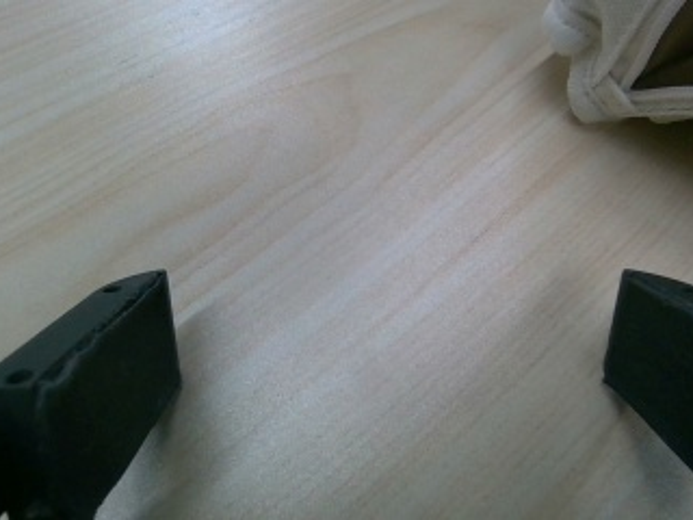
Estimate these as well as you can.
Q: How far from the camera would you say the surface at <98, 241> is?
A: about 11.6 cm
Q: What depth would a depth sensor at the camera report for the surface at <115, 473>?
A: about 7.1 cm
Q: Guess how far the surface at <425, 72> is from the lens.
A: about 14.3 cm
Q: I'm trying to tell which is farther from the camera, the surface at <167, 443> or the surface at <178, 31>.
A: the surface at <178, 31>
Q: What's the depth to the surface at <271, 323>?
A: about 10.6 cm
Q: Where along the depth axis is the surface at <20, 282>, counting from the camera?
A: about 11.0 cm
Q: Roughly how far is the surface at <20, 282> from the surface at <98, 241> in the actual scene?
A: about 1.9 cm
